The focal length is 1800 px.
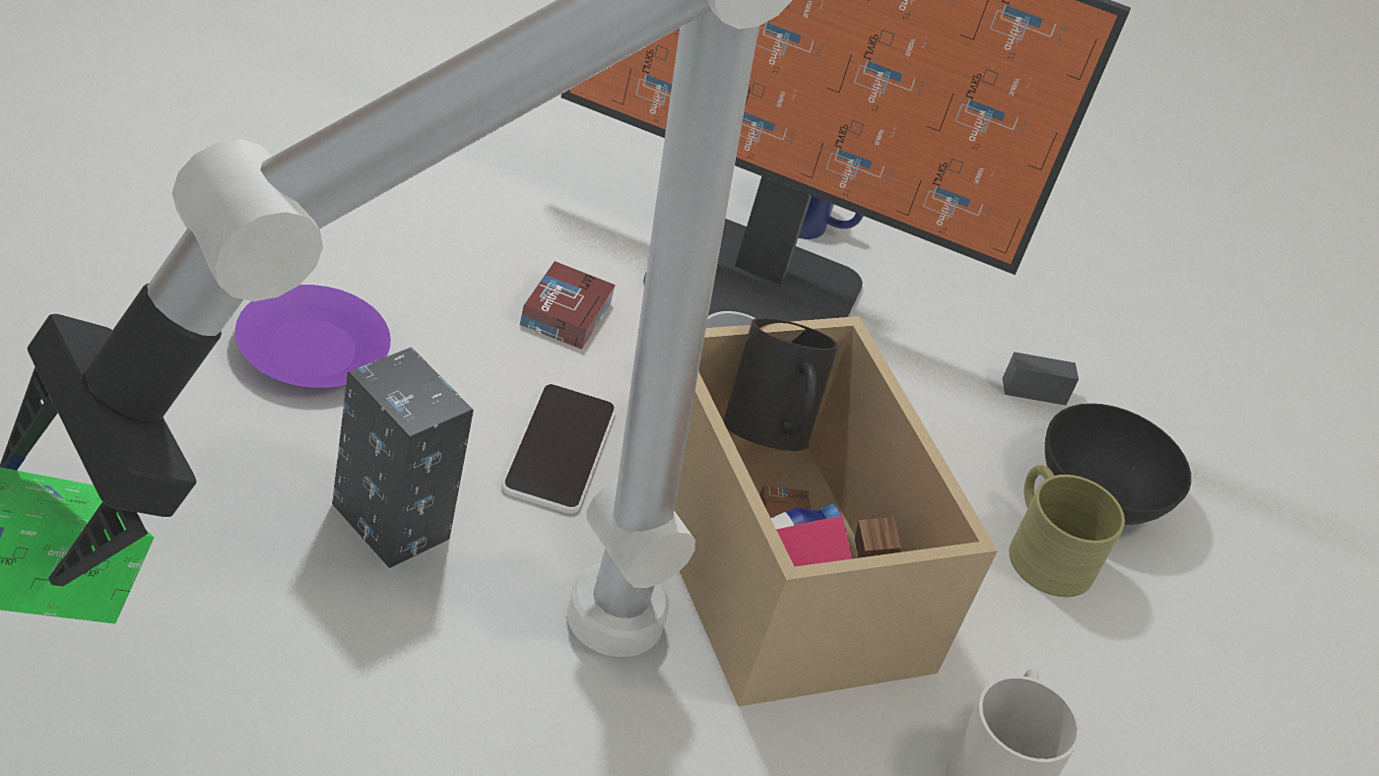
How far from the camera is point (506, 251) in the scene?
195.4 centimetres

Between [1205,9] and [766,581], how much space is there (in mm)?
1605

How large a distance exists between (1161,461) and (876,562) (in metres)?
0.518

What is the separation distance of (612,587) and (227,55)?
92.2 cm

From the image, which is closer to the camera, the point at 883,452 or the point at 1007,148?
the point at 883,452

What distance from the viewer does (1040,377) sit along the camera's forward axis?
1940mm

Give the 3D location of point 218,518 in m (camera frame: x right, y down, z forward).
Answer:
(-0.417, 0.116, 1.598)

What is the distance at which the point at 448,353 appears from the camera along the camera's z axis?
181.8 cm

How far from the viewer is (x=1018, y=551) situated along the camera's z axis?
1.756 metres

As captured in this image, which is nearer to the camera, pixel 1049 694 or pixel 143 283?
pixel 1049 694

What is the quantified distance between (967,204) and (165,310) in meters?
0.986

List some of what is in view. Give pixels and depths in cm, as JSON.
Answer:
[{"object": "box", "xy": [567, 304], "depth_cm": 186.7}, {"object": "plate", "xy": [311, 336], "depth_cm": 178.7}]

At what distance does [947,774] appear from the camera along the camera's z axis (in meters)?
1.561

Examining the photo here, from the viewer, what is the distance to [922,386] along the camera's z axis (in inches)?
76.31

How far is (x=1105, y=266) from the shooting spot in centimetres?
217.6

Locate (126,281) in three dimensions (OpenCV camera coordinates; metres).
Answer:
(-0.560, -0.106, 1.794)

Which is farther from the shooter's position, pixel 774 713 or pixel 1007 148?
pixel 1007 148

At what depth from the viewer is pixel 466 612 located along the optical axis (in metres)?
1.581
